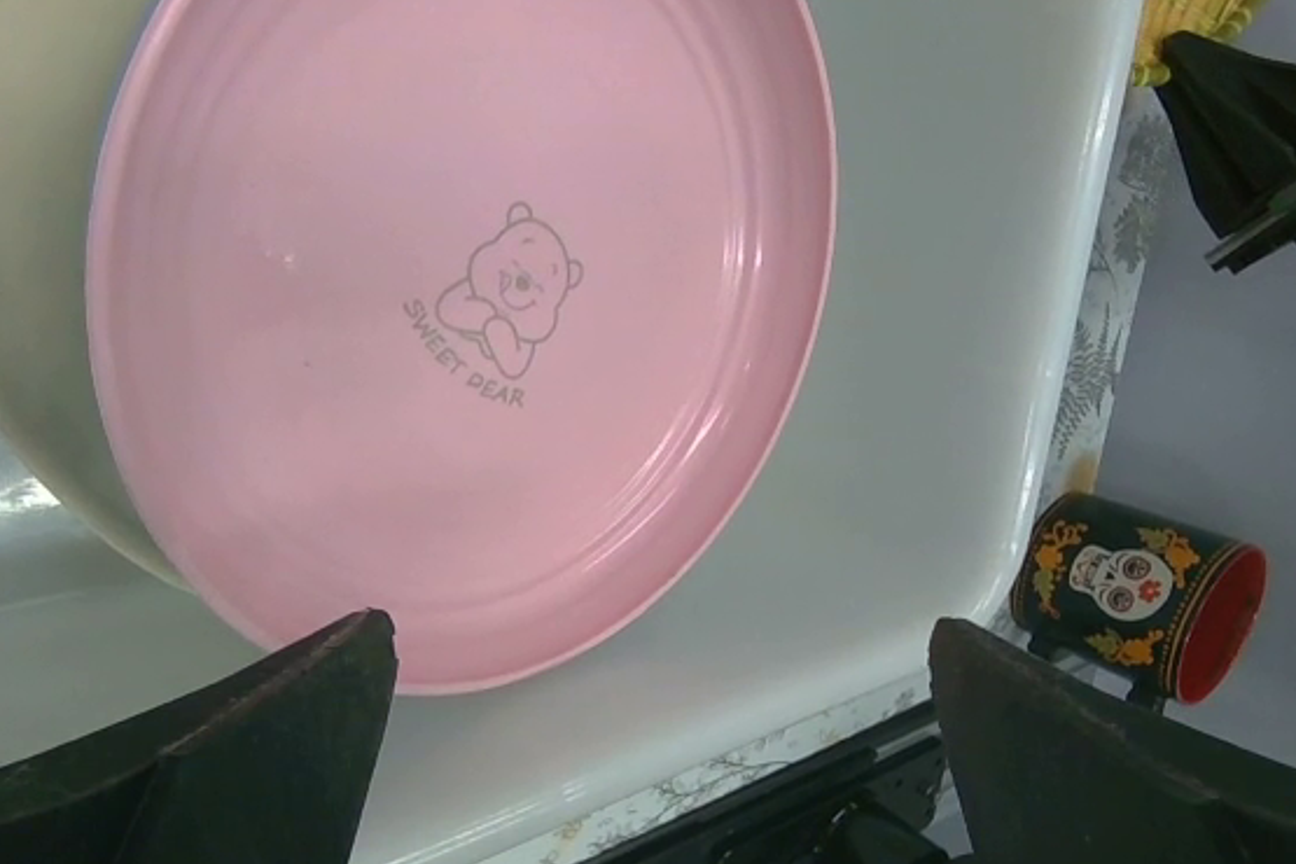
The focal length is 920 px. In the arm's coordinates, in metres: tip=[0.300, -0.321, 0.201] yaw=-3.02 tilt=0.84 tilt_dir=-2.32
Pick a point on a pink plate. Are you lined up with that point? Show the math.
Pink plate: pixel (461, 234)
Going straight down, the gripper lands at: (400, 487)
Error right in the image ≈ 0.021 m
Error up in the image ≈ 0.056 m
Image right, in the arm's axes = (cos(yaw), sin(yaw)) = (cos(-3.02), sin(-3.02)) = (-0.993, -0.121)
Image up, in the arm's axes = (-sin(yaw), cos(yaw)) = (0.121, -0.993)
Move = error right × image right + error up × image up = 0.021 × (-0.993, -0.121) + 0.056 × (0.121, -0.993) = (-0.014, -0.058) m
New position = tip + move = (0.300, -0.321) + (-0.014, -0.058) = (0.286, -0.379) m
Length of the move = √((-0.014)² + (-0.058)²) = 0.060 m
Lined up (within 0.02 m)? 0.060 ≥ 0.02, so no
